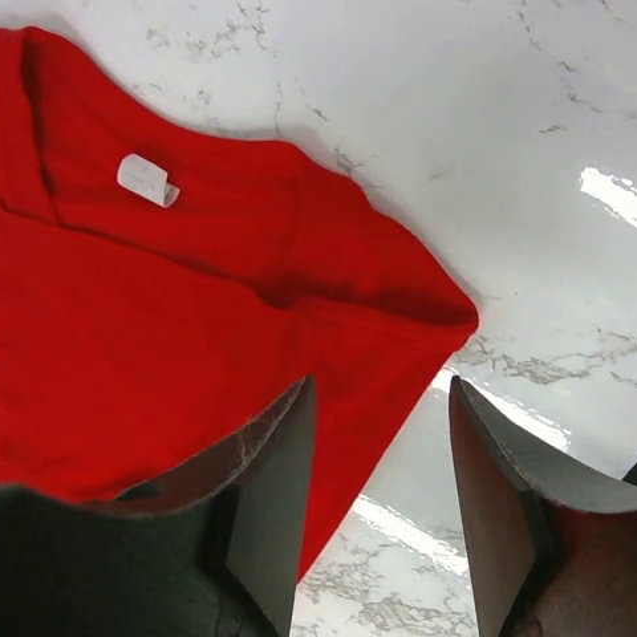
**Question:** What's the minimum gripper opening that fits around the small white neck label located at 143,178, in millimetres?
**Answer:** The small white neck label located at 143,178: about 16mm.

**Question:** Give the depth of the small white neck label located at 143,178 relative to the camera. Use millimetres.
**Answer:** Roughly 227mm.

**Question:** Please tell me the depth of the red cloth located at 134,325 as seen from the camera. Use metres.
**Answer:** The camera is 0.256m from the red cloth located at 134,325.

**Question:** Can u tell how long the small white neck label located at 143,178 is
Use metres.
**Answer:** Estimated 0.028m.

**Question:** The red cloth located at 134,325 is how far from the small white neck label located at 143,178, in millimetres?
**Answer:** 74mm

